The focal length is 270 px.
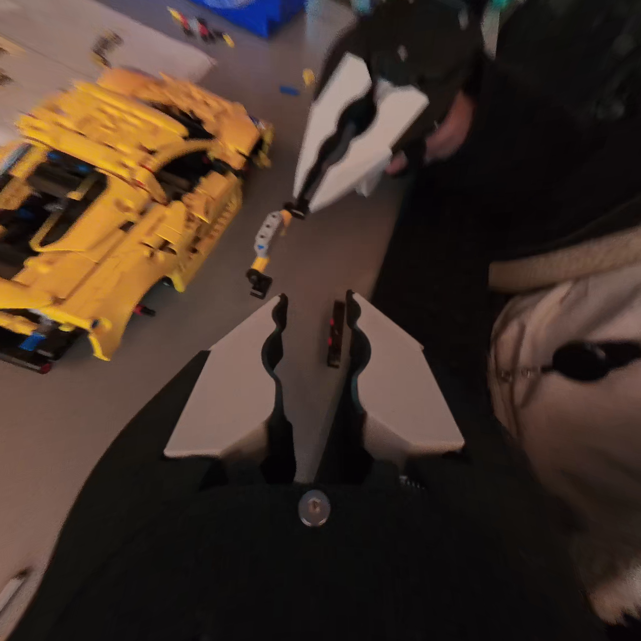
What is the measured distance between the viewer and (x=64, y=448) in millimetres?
144

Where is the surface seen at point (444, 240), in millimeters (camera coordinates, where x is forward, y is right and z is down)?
(266, 123, -80)

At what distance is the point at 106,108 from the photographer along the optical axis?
0.538 ft

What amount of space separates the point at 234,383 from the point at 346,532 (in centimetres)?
4.9

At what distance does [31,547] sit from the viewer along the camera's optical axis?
0.13m

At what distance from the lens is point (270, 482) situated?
6.37 inches

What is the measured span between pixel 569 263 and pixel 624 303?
6.1cm

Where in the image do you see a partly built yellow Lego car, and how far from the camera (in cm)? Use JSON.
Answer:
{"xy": [121, 208], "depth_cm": 15.2}

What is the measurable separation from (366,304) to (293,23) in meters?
0.57

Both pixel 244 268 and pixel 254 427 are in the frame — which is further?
pixel 244 268

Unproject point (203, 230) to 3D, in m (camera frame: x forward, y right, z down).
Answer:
(0.197, -0.086, -0.066)

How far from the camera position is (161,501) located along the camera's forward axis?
0.05 metres

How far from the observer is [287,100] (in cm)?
33.8

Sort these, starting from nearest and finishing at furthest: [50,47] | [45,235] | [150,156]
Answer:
[45,235] < [150,156] < [50,47]

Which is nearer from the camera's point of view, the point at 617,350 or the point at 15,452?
the point at 15,452

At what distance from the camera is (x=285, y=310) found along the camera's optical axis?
0.447 ft

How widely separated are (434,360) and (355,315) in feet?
0.14

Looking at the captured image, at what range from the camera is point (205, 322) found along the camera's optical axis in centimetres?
19.4
